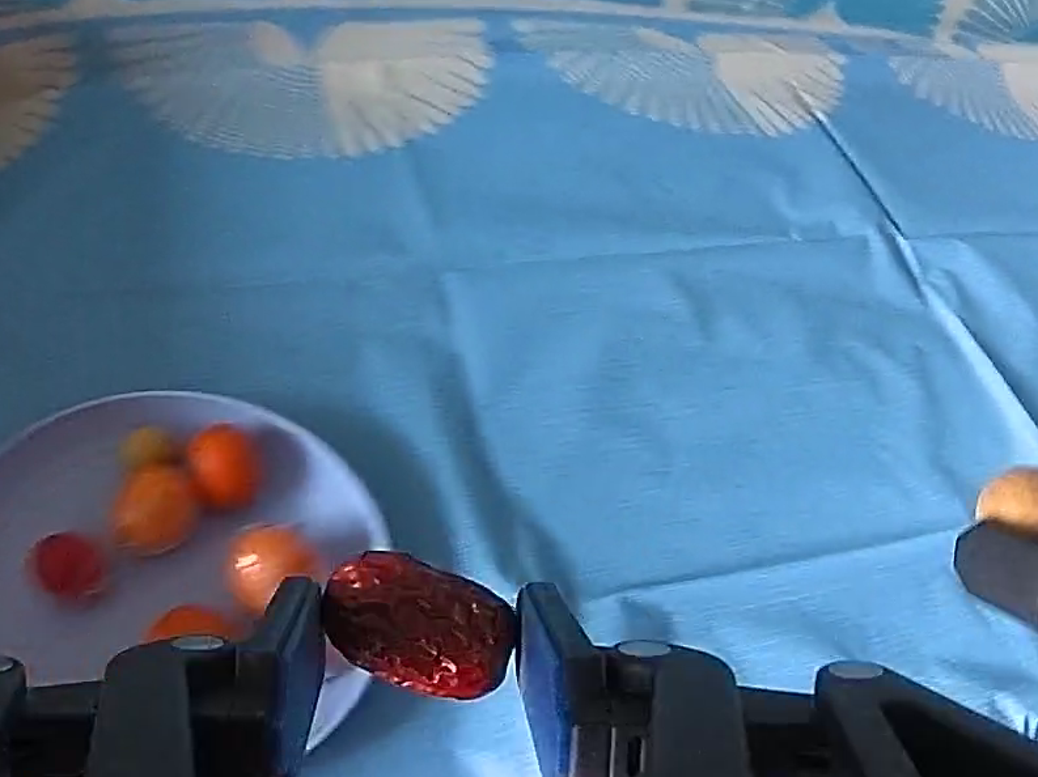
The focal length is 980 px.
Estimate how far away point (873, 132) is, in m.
0.664
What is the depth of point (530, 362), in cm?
49.8
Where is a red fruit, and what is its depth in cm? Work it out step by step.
Location: (412, 624)
Endpoints: (394, 683), (438, 571)
Size in the image = √((438 - 394)² + (683 - 571)²) = 120 px
True size ≈ 1.8 cm
Depth = focal length × true size / size in the image = 980 × 1.8 / 120 = 14.7 cm
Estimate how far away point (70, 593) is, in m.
0.371
